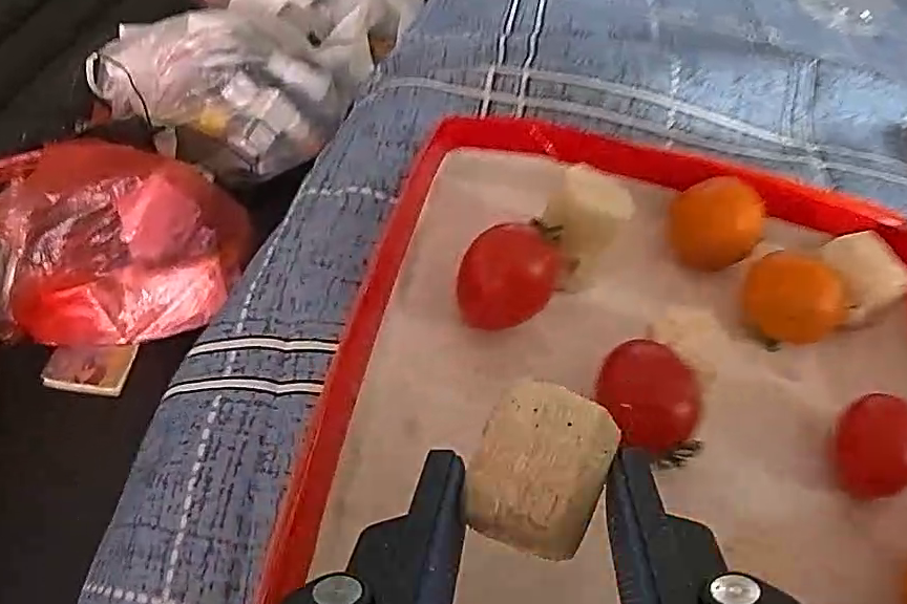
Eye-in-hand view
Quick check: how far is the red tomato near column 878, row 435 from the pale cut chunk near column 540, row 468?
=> 12 cm
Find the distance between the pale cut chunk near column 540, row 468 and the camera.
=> 11 cm
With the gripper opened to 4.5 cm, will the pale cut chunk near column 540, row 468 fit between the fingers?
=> yes
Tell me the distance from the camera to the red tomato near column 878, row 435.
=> 17 cm
